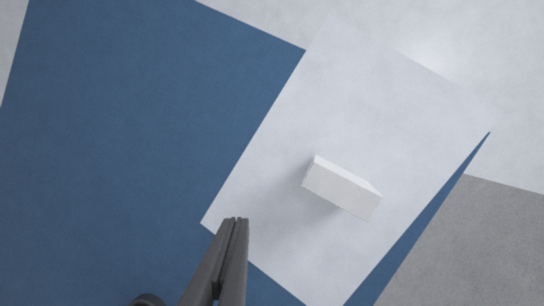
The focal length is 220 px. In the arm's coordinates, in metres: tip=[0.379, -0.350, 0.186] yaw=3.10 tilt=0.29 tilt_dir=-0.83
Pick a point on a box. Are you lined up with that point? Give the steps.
Box: at (342, 188)
Going straight down, the gripper lands at: (292, 165)
Offset right in the picture ≈ 0.071 m
Offset up in the picture ≈ -0.013 m
Picture right, in the arm's axes = (cos(yaw), sin(yaw)) = (cos(3.10), sin(3.10)) = (-0.999, 0.042)
Picture up, in the arm's axes = (-sin(yaw), cos(yaw)) = (-0.042, -0.999)
Move = offset right × picture right + offset up × picture up = 0.071 × (-0.999, 0.042) + (-0.013) × (-0.042, -0.999) = (-0.070, 0.016) m
Goal = tip + move = (0.379, -0.350) + (-0.070, 0.016) = (0.309, -0.334) m
Distance to move = √((-0.070)² + 0.016²) = 0.072 m
Lined up (within 0.02 m)? 0.072 ≥ 0.02, so no
